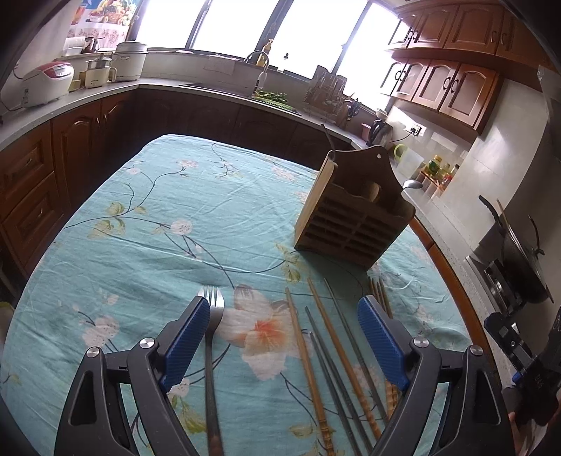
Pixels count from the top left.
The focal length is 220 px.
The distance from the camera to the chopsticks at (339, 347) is 25.4 cm.
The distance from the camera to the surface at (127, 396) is 12.5 cm.
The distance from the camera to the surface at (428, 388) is 4.7 cm.
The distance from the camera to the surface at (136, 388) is 4.7 cm.
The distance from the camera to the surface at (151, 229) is 27.9 cm.
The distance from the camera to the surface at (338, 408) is 18.6 cm.
